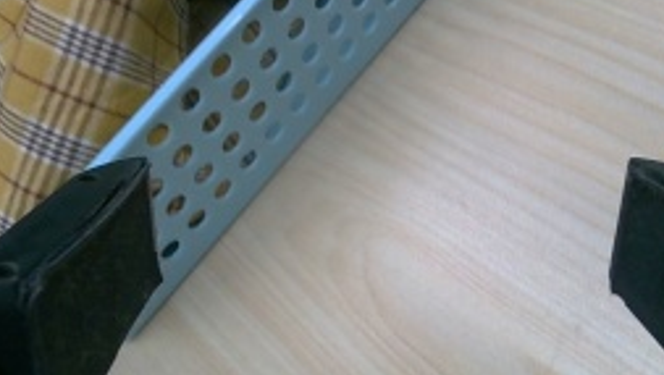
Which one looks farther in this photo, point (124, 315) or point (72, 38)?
point (72, 38)

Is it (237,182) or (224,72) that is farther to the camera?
(237,182)

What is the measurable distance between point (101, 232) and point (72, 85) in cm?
10.7

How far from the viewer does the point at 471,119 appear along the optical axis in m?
0.225

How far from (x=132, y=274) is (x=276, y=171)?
0.156 m

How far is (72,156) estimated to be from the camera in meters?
0.169

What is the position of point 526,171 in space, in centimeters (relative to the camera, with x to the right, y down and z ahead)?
(7.2, -0.6, 21.0)

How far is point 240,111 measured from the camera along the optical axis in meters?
0.201

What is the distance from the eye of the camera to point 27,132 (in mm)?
168

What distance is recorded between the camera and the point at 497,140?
21.8cm

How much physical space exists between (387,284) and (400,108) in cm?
7.4

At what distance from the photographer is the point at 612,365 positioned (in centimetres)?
17.9

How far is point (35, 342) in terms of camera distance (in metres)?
0.064

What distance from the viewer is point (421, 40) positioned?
0.246 meters

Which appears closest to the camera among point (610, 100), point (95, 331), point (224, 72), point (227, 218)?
point (95, 331)

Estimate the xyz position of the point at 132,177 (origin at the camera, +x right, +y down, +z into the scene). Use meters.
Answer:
(-0.032, -0.002, 0.090)

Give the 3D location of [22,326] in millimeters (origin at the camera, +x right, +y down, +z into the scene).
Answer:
(-34, 15, 63)

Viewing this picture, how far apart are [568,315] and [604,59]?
0.100 metres

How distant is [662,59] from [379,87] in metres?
0.109

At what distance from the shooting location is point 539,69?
0.735ft

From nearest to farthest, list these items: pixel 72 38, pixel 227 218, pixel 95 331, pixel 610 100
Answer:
1. pixel 95 331
2. pixel 72 38
3. pixel 610 100
4. pixel 227 218

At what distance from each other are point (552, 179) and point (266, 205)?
0.368ft

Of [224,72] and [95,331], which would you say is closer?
[95,331]
